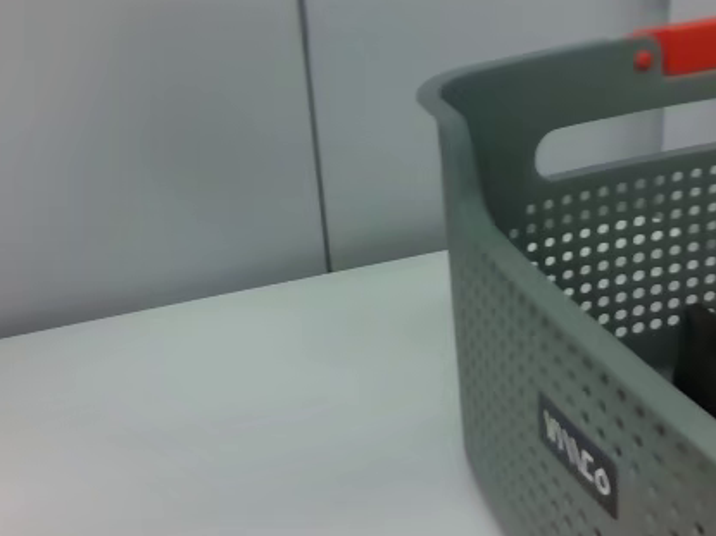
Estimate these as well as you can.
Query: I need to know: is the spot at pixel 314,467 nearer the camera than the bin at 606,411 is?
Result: No
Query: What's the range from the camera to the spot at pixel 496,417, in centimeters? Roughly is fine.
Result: 45 centimeters
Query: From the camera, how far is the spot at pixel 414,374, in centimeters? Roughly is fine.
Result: 61 centimeters
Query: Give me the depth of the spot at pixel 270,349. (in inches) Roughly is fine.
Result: 26 inches
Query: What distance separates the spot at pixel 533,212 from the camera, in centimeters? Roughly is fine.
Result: 52 centimeters
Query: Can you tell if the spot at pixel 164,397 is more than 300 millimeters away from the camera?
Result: Yes
